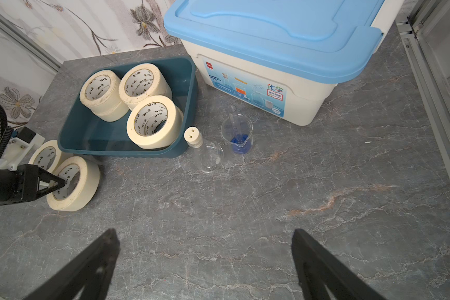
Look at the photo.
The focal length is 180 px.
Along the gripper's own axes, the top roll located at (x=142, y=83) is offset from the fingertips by 166 mm left, 0 mm up and 418 mm forward.
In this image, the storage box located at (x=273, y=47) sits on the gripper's right.
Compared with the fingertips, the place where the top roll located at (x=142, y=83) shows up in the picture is higher.
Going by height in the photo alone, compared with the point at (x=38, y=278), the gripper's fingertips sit higher.
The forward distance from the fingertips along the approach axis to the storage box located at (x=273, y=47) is 196 mm.
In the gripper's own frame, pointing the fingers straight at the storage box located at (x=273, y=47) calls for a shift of 89 mm right and 85 mm up.
